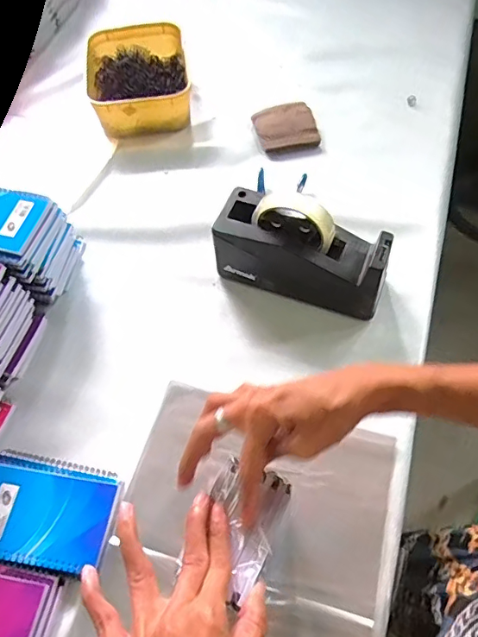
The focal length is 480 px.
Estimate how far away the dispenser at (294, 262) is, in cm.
57.7
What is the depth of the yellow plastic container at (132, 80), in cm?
79.0
